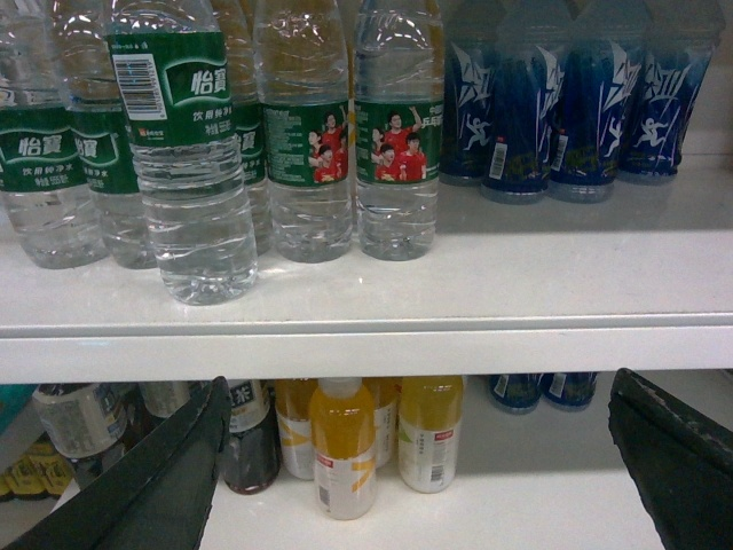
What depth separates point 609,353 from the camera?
0.289 meters

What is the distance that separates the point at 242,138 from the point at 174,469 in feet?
0.910

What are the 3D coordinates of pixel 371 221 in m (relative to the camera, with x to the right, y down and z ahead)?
(-0.002, -0.049, 0.349)

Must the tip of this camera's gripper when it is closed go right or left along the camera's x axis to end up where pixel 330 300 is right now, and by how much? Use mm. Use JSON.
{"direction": "left", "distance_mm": 39}

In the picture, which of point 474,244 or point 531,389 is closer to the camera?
point 474,244

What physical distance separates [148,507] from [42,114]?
33.0cm

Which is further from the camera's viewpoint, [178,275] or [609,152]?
[609,152]

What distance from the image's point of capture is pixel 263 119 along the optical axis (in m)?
0.311

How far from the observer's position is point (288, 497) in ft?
1.656

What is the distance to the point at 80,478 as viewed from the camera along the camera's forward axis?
448 mm

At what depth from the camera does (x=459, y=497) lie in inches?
19.92

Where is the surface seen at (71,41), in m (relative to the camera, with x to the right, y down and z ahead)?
(-0.185, -0.150, 0.276)

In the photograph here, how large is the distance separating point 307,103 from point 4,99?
0.630 ft

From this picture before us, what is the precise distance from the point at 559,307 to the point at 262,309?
19.4 centimetres

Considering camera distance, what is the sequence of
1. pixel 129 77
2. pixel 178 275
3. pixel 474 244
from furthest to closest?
pixel 474 244
pixel 178 275
pixel 129 77

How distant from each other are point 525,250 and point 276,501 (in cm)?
37.6

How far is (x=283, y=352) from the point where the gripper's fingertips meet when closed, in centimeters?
19.2

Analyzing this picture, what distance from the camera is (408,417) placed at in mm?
464

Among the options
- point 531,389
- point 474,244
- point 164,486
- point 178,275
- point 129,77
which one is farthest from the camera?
point 531,389

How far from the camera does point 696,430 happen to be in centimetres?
7.9

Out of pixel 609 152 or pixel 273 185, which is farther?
pixel 609 152

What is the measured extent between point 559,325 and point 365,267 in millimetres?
143

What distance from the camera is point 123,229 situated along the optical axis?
0.329 meters

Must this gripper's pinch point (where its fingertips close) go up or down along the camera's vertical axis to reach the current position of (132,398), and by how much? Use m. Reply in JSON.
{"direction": "down", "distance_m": 0.096}

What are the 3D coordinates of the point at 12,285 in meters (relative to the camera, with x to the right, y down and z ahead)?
(-0.261, 0.000, 0.326)

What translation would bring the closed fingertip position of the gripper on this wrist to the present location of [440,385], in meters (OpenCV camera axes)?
(0.056, 0.076, 0.352)

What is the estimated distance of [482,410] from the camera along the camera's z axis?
62.6cm
